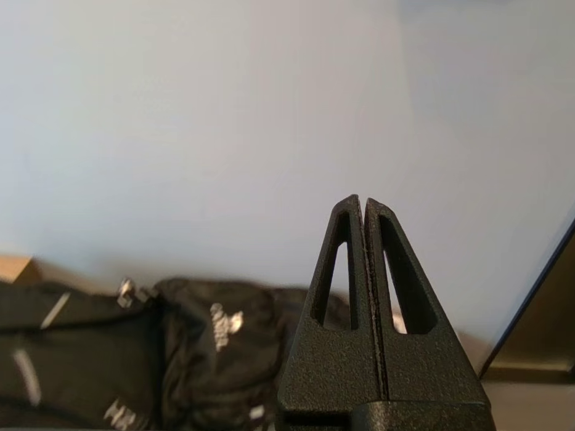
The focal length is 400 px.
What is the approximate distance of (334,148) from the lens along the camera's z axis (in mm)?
615

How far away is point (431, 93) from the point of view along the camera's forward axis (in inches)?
21.30

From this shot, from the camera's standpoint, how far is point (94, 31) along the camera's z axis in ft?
1.759

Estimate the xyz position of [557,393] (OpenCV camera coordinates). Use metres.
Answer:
(0.773, 0.512, 1.057)

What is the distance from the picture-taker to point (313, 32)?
50.8cm

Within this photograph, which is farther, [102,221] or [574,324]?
[574,324]

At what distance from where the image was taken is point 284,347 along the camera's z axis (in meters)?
0.749

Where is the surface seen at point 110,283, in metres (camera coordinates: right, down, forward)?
(-0.369, 0.143, 0.876)

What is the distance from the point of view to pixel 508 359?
1.002 m

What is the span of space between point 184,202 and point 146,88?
0.676 ft

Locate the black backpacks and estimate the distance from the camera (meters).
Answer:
(89, 346), 0.636 meters

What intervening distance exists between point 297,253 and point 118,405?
37.5cm

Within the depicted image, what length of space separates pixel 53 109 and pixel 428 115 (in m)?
0.542

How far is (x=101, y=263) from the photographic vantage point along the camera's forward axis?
83.7cm

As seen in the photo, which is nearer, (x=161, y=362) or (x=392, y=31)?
(x=392, y=31)

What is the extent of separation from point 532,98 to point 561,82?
4.0cm

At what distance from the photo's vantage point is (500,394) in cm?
107.2

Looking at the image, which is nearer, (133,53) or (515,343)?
(133,53)
